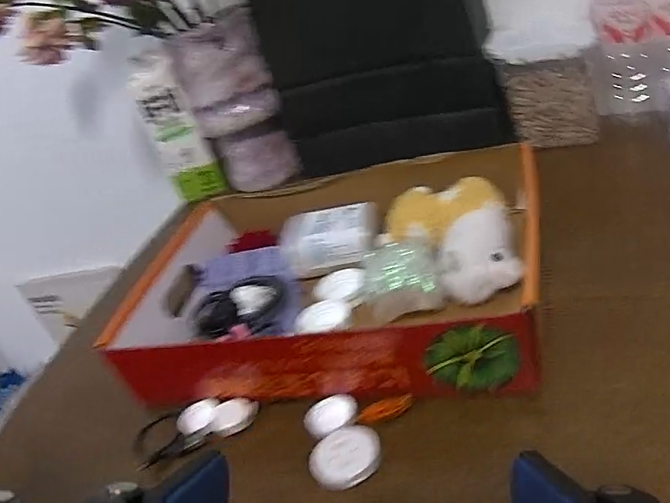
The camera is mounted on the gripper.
Tap the round white puck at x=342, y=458 on its right side, camera view. Does the round white puck end up farther or closer, relative to the plush toy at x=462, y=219?
farther
In a left-right mirrored copy of the photo, which side of the plush toy is the round white puck on, right or left?
right
In pixel coordinates where y counts downward from the top row, which of the round white puck or the plush toy has the larger y value?
the round white puck
